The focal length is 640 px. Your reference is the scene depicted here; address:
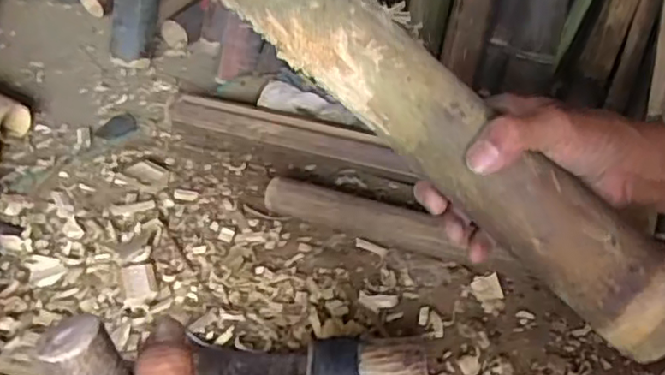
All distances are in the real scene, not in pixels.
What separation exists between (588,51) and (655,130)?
576 millimetres

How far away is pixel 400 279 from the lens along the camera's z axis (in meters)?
0.723

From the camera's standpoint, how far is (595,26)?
0.919 metres

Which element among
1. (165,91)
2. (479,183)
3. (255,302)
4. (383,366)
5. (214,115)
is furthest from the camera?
(165,91)

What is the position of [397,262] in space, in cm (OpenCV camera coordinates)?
(7.6, 8.6, 74.1)

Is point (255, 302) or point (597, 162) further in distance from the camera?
point (255, 302)

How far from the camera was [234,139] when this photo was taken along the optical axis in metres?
0.863

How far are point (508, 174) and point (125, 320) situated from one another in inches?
17.38

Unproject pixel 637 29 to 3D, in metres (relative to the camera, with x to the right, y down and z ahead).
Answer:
(0.455, -0.235, 0.915)

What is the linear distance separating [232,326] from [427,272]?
0.746ft

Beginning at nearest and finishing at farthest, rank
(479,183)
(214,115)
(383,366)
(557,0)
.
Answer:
(479,183) → (383,366) → (557,0) → (214,115)

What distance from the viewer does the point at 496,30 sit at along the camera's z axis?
37.76 inches

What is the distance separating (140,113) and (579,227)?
730mm

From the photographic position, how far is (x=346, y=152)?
83.1 cm

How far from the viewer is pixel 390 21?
1.328 feet

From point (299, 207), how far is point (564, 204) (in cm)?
43.1

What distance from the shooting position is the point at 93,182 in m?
0.821

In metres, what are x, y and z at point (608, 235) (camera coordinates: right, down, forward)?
(0.162, 0.028, 0.367)

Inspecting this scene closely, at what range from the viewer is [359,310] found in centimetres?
68.6

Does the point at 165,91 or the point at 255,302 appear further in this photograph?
the point at 165,91

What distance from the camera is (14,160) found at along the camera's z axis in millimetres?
846

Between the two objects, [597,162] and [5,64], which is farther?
[5,64]

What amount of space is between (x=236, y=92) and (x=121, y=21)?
209 millimetres
